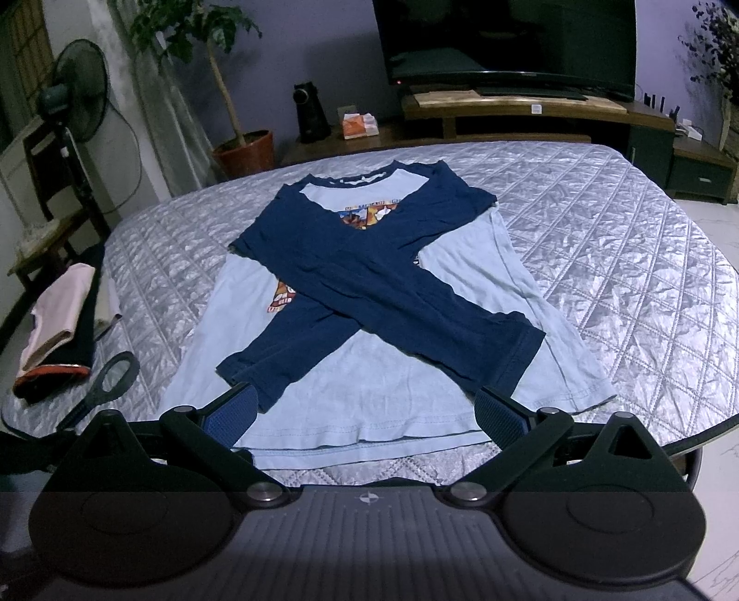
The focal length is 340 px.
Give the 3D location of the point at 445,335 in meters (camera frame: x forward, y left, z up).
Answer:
(0.303, -0.067, -0.021)

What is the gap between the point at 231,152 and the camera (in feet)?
3.17

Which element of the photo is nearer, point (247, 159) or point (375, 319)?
point (375, 319)

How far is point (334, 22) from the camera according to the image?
0.97m

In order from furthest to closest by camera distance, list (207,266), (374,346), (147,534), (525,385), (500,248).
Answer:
1. (207,266)
2. (500,248)
3. (374,346)
4. (525,385)
5. (147,534)

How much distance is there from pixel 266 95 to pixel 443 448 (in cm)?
145.2

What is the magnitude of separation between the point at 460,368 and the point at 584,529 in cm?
24.2

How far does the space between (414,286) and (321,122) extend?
1.04 m

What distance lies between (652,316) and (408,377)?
0.882 feet

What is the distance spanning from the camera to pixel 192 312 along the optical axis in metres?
0.39

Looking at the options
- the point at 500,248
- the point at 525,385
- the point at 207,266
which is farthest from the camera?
the point at 207,266

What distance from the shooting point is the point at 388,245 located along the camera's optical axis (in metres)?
0.41

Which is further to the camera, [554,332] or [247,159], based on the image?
[247,159]

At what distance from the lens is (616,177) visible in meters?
0.47

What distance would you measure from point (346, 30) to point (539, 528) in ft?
4.84

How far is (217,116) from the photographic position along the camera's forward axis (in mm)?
1174

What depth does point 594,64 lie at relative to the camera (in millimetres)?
798

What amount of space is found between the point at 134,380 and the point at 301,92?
1.08 m

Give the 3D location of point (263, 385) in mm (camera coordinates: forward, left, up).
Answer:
(292, 95, -65)

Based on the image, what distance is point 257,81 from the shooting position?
112.4 cm

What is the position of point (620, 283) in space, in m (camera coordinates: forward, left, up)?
(0.310, -0.283, 0.032)

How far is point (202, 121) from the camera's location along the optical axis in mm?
1181

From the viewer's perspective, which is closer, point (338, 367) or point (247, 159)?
point (338, 367)
